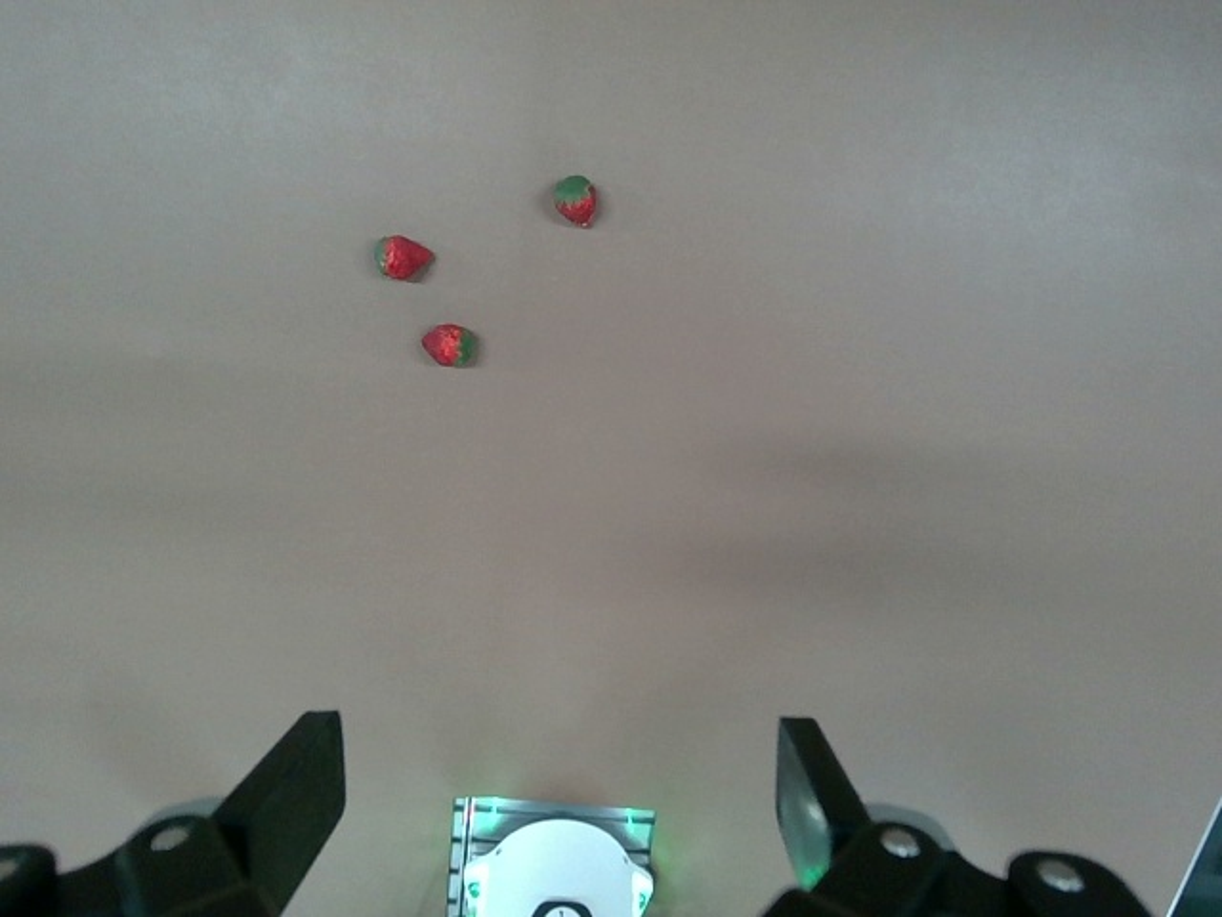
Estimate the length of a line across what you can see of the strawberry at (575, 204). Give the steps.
True span ≈ 3.3 cm
Endpoints: (575, 176), (575, 224)
Span in pixels = 224 - 176 = 48 px
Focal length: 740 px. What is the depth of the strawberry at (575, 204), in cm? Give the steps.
Depth = focal length × true span / span in pixels = 740 × 3.3 / 48 = 50.9 cm
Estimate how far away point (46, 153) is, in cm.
53.3
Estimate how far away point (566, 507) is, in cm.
62.7
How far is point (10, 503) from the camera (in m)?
0.61
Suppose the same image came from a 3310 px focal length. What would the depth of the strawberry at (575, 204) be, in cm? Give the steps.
Depth = focal length × true span / span in pixels = 3310 × 3.3 / 48 = 227.6 cm
